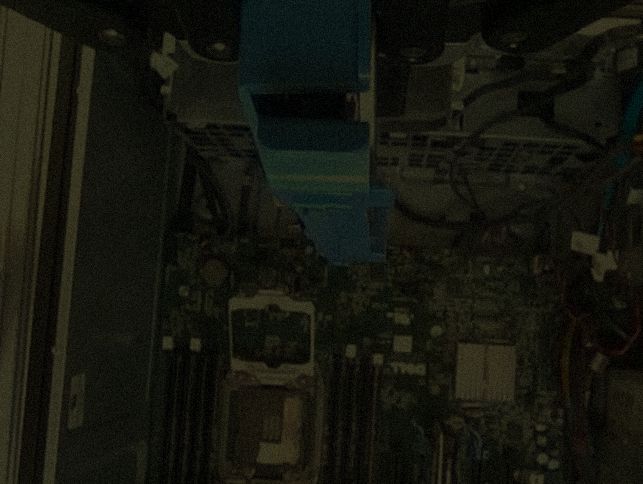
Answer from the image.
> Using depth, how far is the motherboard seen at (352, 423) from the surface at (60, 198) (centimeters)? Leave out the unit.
24.9
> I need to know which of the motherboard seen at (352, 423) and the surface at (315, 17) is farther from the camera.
motherboard seen at (352, 423)
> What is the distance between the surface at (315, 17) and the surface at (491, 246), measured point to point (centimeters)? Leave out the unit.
38.0
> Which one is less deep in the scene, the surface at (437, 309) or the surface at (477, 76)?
surface at (477, 76)
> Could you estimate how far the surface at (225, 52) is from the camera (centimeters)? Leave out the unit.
11.2
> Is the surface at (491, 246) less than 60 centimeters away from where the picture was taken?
yes
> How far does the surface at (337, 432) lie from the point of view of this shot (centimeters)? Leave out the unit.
44.3
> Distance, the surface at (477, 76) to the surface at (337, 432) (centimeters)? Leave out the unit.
26.8
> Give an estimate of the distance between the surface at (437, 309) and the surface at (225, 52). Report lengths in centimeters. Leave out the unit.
36.4
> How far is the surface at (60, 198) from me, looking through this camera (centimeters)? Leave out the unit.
33.5
